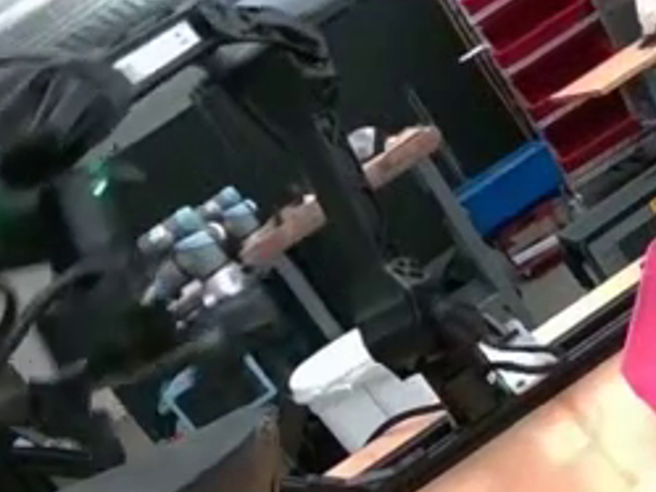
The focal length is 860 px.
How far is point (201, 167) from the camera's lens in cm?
480.7

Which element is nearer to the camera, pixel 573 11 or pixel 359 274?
pixel 359 274

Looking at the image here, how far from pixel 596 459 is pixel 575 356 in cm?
15.8

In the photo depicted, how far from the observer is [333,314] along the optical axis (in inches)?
117.17

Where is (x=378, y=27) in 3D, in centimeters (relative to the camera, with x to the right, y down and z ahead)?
(28.4, -115.0, 458.9)

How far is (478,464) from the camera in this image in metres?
0.727

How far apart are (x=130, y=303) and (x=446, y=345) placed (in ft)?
1.069

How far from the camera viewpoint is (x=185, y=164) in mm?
4821

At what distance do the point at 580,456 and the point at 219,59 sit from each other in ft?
1.474

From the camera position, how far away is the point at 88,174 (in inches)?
22.61

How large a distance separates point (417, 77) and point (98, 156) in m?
4.091

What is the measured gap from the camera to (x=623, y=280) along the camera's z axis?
875mm

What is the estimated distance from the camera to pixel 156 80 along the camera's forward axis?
0.662 m

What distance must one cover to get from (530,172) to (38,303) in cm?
371.8

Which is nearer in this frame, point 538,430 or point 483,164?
point 538,430

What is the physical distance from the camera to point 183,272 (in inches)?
111.37

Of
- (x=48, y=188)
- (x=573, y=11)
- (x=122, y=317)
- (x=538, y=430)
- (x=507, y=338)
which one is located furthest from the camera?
(x=573, y=11)

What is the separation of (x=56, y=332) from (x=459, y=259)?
296.2cm

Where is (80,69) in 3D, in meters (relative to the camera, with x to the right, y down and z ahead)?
(-0.157, -0.114, 0.598)

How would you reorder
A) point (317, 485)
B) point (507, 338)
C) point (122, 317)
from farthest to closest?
point (507, 338) > point (317, 485) > point (122, 317)

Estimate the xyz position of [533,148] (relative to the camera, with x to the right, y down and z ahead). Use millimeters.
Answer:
(997, -470, 4041)

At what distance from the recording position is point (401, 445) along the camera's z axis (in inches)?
32.24

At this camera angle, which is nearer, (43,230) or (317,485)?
(43,230)
